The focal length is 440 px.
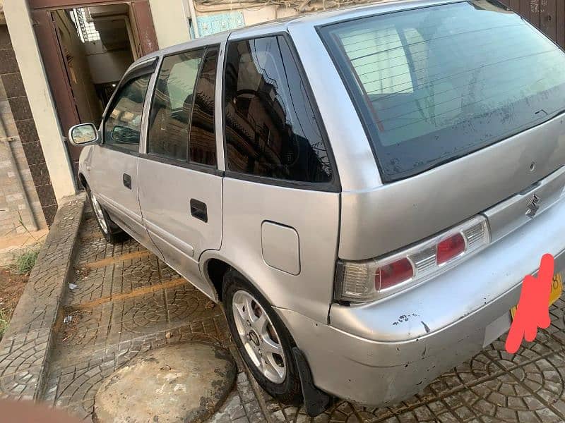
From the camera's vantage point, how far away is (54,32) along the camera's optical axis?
6027 mm

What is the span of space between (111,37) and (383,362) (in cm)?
1193

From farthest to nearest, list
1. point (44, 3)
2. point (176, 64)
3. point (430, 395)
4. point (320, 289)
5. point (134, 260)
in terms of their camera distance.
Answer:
point (44, 3), point (134, 260), point (176, 64), point (430, 395), point (320, 289)

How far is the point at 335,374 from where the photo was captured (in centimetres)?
173

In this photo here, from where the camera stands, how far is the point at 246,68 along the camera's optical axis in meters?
1.96

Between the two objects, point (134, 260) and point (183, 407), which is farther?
point (134, 260)

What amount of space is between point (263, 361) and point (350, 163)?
4.19 feet

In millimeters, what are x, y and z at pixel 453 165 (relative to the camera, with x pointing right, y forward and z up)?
(633, 1636, 172)

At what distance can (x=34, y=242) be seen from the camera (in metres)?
7.22

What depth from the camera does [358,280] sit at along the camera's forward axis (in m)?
1.57

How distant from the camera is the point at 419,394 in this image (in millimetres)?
2213

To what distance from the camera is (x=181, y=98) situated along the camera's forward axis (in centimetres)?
249

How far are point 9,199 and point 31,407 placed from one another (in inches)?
311

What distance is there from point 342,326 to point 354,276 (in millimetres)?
193

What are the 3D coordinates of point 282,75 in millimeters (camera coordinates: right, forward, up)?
(1, 1773, 550)

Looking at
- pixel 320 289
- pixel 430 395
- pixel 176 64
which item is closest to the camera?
pixel 320 289

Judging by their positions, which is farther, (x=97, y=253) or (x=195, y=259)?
(x=97, y=253)

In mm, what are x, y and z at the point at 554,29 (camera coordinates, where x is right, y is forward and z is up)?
(4917, 7980, 3293)

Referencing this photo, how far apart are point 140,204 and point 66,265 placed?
4.79 ft

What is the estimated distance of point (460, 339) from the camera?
166 cm

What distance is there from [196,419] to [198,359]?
0.44 meters

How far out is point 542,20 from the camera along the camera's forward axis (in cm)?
791

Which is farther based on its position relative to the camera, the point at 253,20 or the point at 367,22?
the point at 253,20
